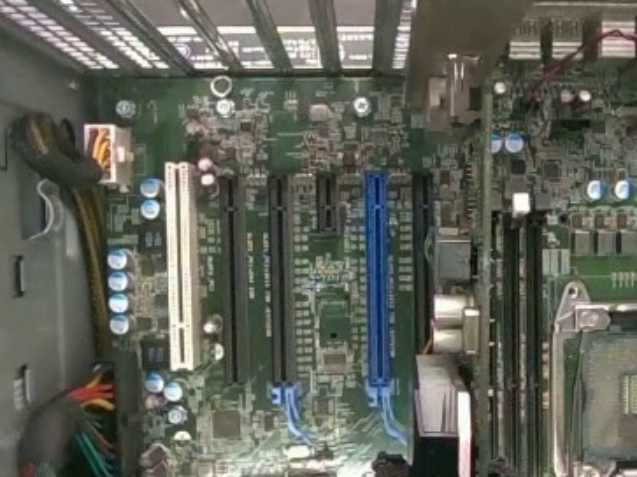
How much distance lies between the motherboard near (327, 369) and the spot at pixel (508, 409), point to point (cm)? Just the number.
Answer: 8.2
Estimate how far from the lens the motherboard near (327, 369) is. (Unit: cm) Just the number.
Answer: 30.1
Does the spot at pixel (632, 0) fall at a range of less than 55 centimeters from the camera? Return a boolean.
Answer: True
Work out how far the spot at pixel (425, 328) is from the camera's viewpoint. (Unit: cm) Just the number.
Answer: 29.7
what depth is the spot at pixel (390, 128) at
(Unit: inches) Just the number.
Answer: 11.9
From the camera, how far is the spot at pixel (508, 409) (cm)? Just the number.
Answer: 29.4
